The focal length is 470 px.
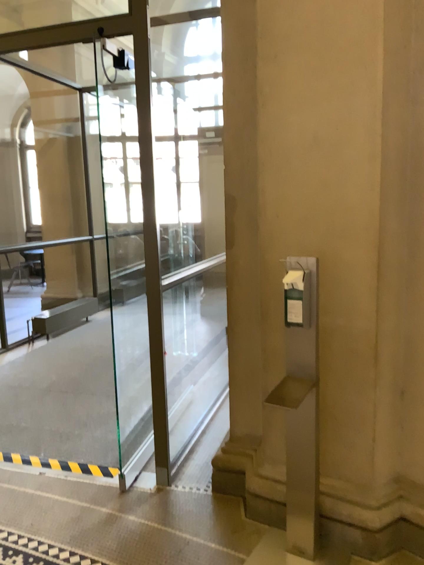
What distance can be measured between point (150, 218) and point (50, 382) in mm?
2476

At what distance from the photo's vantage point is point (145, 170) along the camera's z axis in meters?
2.41

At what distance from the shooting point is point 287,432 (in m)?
2.03

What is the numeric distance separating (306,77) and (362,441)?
1.61m

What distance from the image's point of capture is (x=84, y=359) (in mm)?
4859

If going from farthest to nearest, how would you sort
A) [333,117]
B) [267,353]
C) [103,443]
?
[103,443], [267,353], [333,117]

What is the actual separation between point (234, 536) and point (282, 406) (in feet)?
2.73

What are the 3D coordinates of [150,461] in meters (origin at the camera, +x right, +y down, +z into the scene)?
(-0.38, 1.11, 2.90)

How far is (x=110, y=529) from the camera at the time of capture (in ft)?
7.66

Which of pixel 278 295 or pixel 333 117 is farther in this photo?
pixel 278 295

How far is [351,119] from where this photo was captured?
6.35ft

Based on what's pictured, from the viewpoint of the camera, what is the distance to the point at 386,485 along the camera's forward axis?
2172 mm

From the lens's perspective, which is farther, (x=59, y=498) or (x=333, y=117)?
(x=59, y=498)

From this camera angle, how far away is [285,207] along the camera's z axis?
2.14m

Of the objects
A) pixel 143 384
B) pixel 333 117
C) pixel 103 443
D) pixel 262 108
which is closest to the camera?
pixel 333 117

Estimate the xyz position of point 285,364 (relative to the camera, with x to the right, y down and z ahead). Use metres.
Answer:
(0.31, 0.36, 2.04)

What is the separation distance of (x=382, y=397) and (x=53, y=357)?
3.76 m

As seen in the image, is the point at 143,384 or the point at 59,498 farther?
the point at 143,384

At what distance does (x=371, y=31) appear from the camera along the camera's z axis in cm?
185

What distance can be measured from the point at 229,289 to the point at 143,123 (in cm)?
96

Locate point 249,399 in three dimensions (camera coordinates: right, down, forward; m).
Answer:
(0.20, 0.64, 2.55)

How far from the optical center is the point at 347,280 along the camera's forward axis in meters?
2.04

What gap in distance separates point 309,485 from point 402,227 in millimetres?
1182
